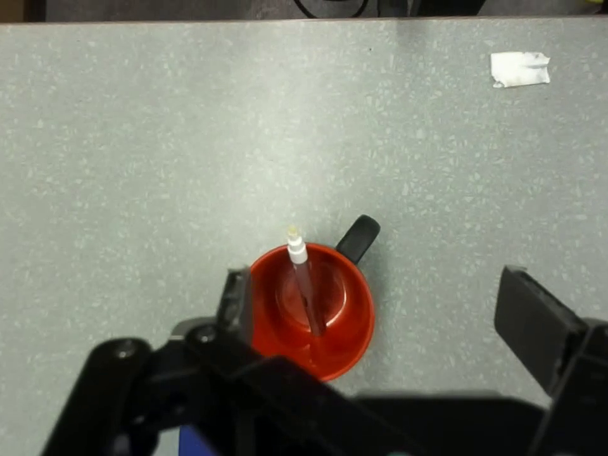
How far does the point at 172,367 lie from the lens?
111 mm

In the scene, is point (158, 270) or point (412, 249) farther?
point (158, 270)

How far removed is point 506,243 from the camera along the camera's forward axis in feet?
1.180

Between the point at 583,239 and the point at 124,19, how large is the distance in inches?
44.56

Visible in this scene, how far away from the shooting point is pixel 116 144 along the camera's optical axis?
1.294ft

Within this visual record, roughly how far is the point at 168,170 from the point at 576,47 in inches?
12.89

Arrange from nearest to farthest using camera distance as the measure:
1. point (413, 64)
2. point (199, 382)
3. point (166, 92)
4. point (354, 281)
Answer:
point (199, 382), point (354, 281), point (413, 64), point (166, 92)

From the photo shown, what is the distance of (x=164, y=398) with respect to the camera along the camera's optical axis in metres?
0.111

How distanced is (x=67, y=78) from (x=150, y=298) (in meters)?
0.206

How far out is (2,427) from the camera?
413mm

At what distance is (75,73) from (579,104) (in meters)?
0.406

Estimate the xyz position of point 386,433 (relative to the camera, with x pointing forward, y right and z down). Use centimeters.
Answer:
(7.6, 1.3, 3.3)

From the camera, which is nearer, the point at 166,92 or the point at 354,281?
the point at 354,281

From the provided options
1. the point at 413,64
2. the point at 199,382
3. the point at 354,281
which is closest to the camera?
the point at 199,382

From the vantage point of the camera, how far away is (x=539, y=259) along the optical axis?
35.7 centimetres

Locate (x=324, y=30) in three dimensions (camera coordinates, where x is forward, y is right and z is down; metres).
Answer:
(0.371, 0.016, -0.157)

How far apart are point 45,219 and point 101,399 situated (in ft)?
1.208

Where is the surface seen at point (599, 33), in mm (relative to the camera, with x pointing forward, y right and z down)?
(349, 214, -142)

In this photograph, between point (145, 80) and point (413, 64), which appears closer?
point (413, 64)

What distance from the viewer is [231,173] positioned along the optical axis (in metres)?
0.384

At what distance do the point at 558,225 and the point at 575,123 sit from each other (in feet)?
0.249

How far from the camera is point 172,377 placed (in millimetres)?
110

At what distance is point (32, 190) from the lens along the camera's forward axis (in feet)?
1.328
